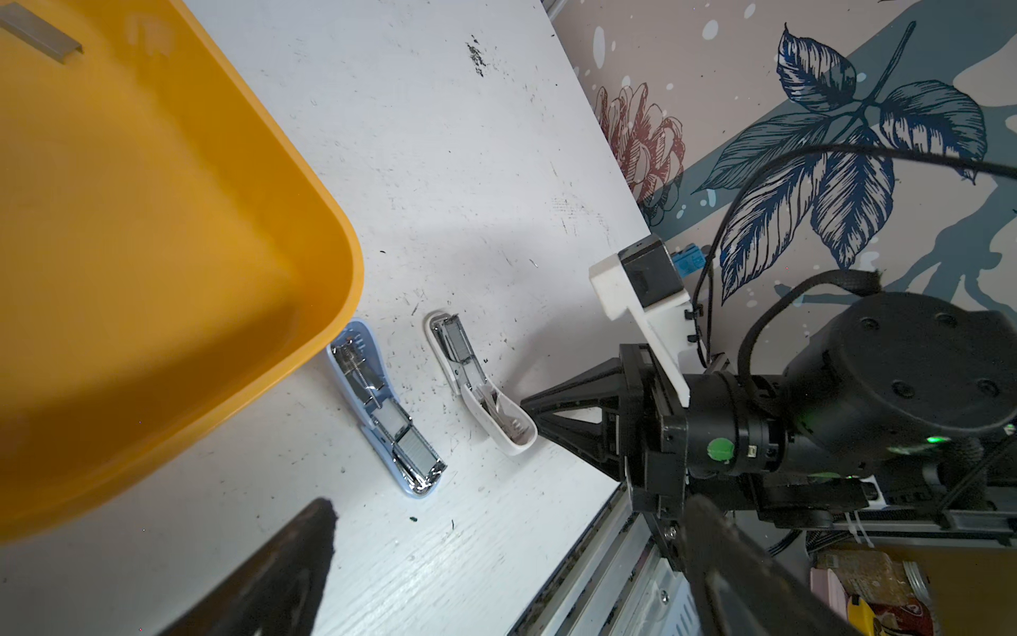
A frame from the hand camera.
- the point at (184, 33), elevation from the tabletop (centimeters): 6
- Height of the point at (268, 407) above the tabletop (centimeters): 0
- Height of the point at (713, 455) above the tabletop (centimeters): 13
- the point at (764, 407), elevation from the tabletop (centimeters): 16
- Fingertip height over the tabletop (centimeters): 14
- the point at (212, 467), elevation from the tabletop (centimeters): 0
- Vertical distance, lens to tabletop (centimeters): 23
